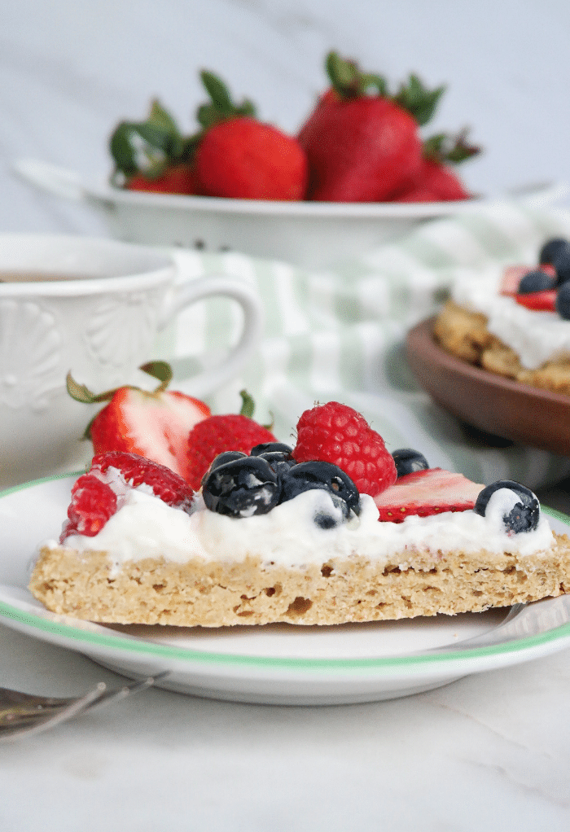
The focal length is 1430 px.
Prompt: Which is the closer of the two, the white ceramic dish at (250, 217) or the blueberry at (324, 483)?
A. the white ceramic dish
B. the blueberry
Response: B. the blueberry

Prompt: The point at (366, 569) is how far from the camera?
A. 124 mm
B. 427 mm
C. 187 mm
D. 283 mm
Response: D. 283 mm

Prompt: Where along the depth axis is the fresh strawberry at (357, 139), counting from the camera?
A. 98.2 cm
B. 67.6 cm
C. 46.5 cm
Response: C. 46.5 cm

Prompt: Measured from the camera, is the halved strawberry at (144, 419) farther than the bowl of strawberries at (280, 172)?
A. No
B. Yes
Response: A. No

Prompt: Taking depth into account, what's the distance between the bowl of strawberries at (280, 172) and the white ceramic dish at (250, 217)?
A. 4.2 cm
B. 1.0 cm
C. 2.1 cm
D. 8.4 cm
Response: C. 2.1 cm

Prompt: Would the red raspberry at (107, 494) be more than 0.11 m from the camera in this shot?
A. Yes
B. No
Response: A. Yes

